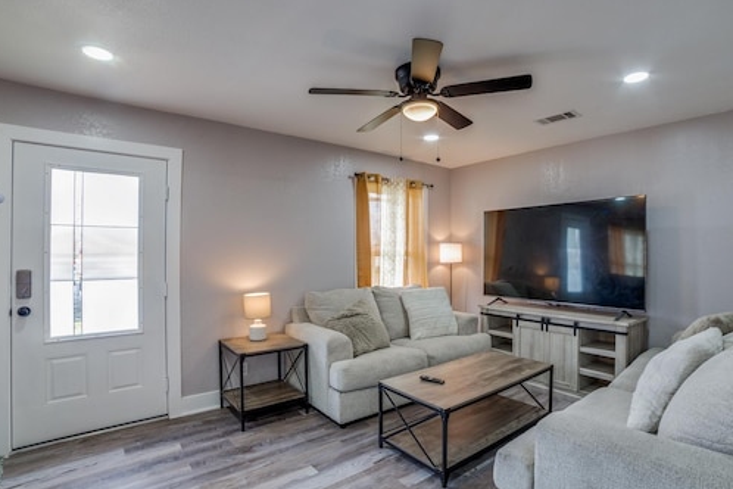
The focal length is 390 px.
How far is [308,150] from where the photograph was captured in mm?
4069

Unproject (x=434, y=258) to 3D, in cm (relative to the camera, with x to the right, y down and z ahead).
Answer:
(93, 19, 519)

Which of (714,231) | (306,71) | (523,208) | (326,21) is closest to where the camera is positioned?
(326,21)

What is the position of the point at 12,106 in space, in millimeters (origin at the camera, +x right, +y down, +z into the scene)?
(-2349, -916, 2811)

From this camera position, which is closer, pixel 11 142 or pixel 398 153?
pixel 11 142

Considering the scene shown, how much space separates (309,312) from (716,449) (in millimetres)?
3098

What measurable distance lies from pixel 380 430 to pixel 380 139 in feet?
8.80

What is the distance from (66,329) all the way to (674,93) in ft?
15.4

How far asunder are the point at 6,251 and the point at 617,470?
364 centimetres

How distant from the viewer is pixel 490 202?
4808mm

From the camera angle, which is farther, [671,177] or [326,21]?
[671,177]

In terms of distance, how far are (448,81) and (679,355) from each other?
203 centimetres

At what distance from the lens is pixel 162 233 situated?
10.8 ft

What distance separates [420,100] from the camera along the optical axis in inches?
90.6

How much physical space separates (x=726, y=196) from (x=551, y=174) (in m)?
1.53

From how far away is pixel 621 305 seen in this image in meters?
3.42

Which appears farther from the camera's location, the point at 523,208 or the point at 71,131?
the point at 523,208

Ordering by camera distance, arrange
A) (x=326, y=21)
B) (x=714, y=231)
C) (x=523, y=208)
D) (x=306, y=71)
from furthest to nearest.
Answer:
(x=523, y=208) → (x=714, y=231) → (x=306, y=71) → (x=326, y=21)

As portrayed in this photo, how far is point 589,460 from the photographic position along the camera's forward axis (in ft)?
4.45

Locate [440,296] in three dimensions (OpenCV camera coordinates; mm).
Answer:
(847, 588, 4363)

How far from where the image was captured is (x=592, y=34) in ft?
6.68

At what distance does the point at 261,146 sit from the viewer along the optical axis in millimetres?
3786

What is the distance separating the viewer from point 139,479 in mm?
2418
